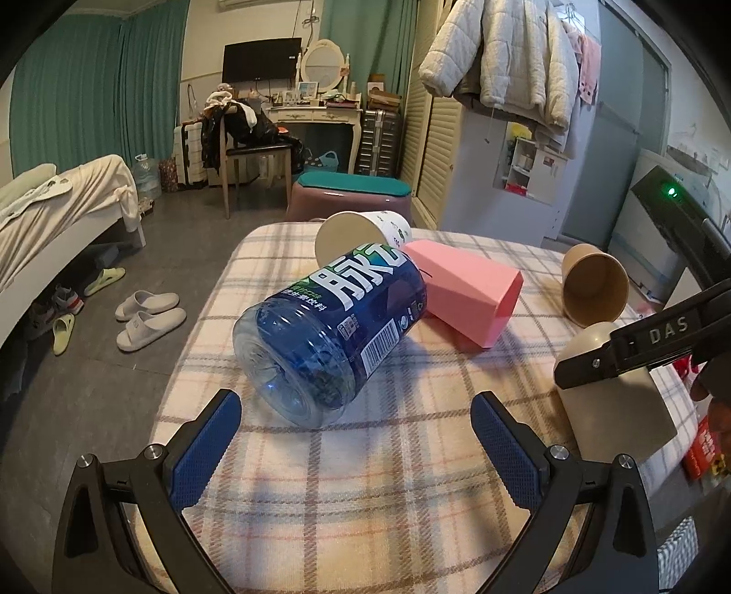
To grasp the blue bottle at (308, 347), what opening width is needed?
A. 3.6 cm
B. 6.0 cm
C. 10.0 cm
B.

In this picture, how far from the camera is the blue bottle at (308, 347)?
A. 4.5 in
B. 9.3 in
A.

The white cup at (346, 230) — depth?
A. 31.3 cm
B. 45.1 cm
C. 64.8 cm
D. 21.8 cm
D.

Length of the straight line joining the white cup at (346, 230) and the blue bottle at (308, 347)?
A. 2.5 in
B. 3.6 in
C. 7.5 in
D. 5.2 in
D.

